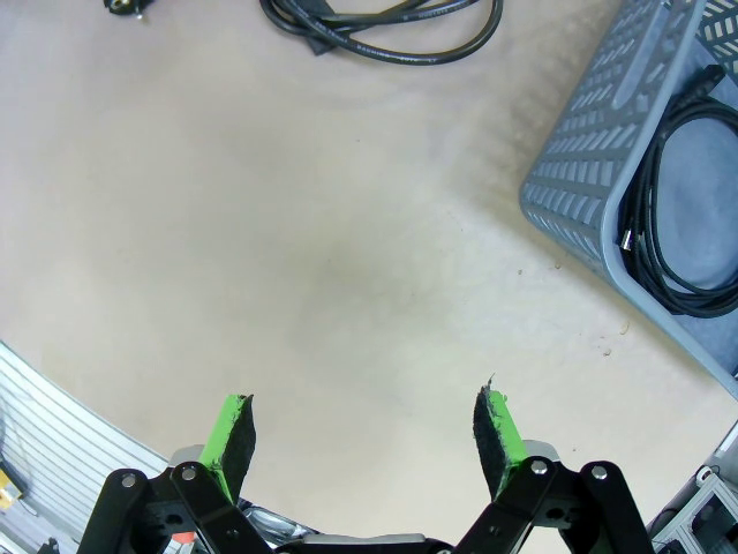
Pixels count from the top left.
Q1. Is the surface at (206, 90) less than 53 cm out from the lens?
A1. Yep.

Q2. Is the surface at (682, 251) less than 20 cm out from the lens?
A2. Nope.

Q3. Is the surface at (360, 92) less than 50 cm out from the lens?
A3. Yep.

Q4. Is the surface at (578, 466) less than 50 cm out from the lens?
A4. Yep.

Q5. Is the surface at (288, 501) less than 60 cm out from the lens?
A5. Yep.

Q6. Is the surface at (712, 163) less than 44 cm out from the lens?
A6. Yep.

